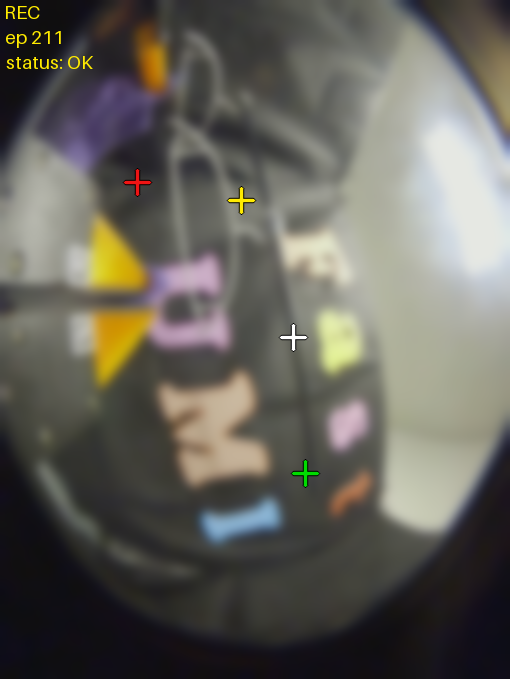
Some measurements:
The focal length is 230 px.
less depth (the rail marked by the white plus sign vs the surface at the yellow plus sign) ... The rail marked by the white plus sign.
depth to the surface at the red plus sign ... 53 centimeters.
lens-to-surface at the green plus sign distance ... 38 centimeters.
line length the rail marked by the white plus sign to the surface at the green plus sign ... 27 centimeters.
